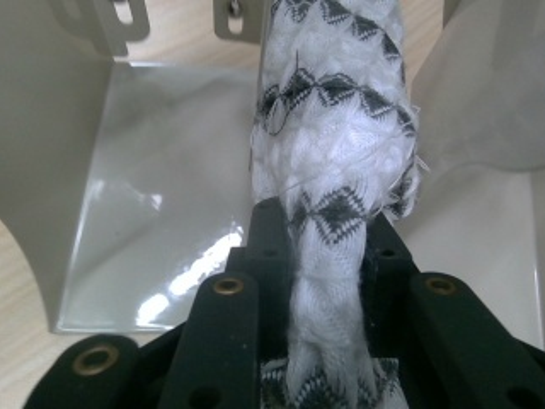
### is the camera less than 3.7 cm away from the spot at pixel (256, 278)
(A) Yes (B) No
B

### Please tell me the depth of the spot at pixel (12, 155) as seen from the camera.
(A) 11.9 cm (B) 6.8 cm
A

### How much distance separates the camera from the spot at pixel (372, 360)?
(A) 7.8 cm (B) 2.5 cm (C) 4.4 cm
A

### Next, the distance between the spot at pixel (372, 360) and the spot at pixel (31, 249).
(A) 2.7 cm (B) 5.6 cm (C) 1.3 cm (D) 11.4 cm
D

